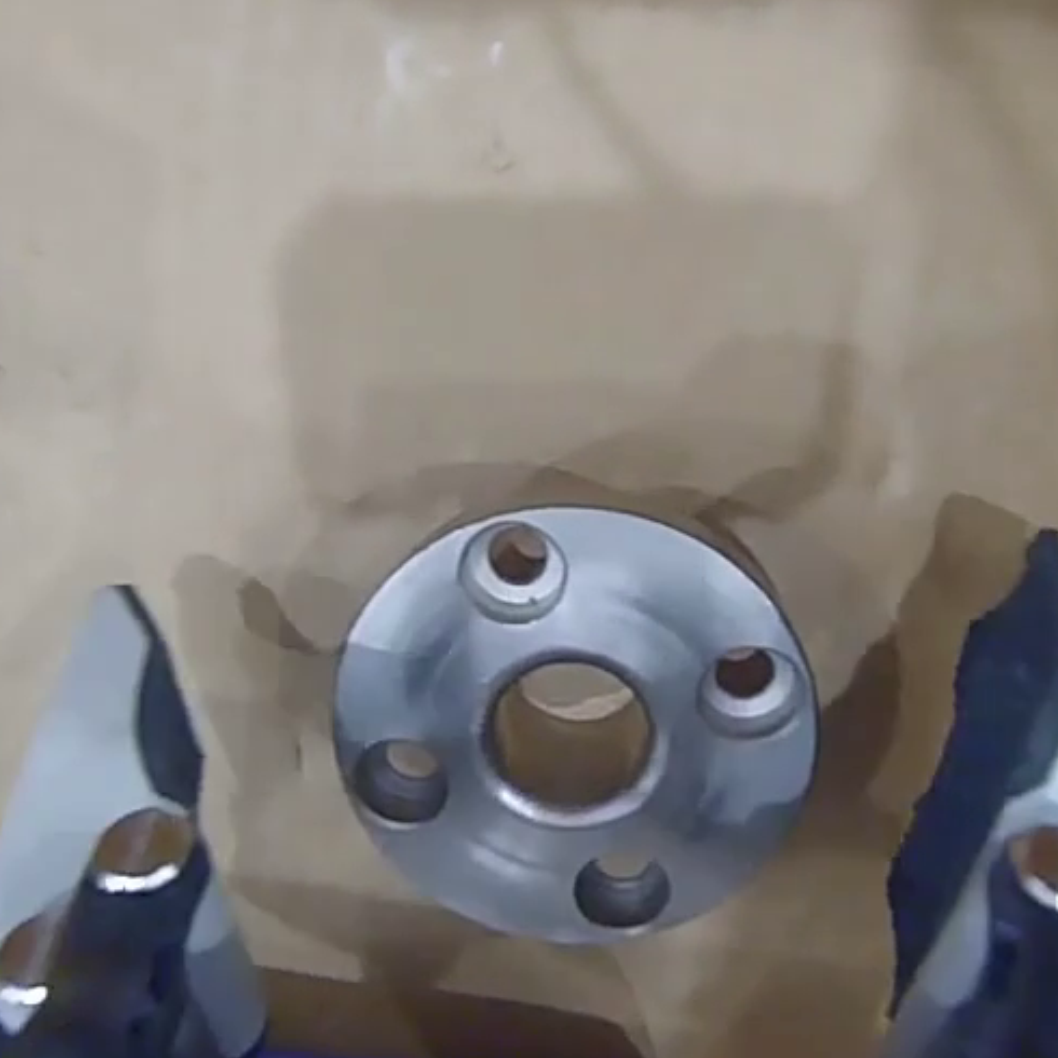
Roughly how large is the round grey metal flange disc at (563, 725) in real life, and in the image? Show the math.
Actual span ~ 5.2 cm
Opposite edges: (335, 725), (815, 725)
Span in the image = 815 - 335 = 480 px
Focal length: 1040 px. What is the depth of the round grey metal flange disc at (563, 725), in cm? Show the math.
Distance from the camera = focal length * actual span / span in the image = 1040 * 5.2 / 480 = 11.3 cm
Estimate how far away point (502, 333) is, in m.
0.12
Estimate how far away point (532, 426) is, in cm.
12.9
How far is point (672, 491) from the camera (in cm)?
13.0
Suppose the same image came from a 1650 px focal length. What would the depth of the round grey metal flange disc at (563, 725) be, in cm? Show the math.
Distance from the camera = focal length * actual span / span in the image = 1650 * 5.2 / 480 = 17.9 cm
